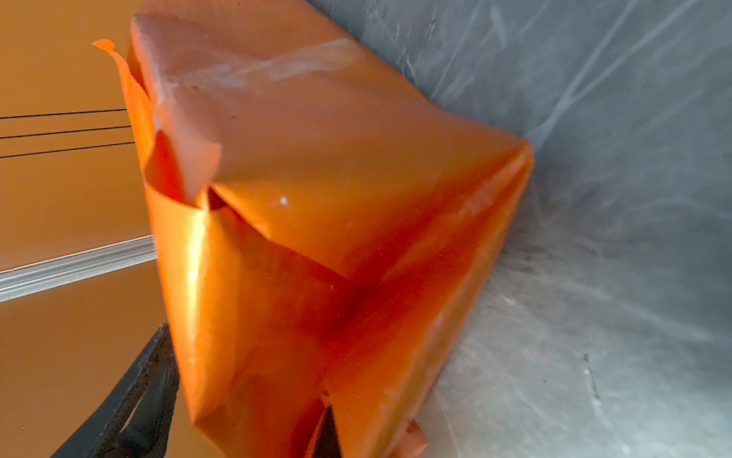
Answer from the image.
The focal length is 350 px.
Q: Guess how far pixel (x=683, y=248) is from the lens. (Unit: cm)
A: 8.0 cm
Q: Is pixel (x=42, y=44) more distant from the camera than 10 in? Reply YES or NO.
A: YES
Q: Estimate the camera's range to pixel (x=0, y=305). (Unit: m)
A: 0.681 m
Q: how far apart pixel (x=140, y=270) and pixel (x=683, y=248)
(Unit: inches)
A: 38.0 in
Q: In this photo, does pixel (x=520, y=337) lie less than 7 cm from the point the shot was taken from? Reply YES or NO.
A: NO
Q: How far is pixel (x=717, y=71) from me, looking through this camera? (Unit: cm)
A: 7.0 cm
